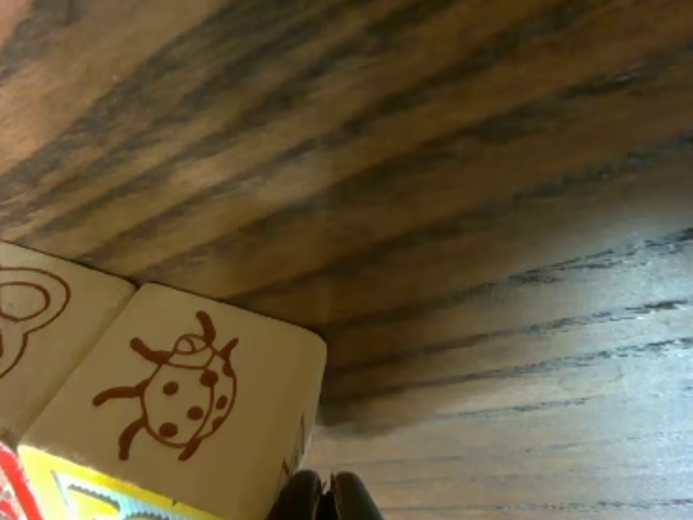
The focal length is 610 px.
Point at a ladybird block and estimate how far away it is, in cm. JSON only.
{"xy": [162, 445], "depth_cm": 7.3}
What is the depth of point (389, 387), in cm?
9.2
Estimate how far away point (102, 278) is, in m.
0.092
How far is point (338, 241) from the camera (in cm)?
7.7
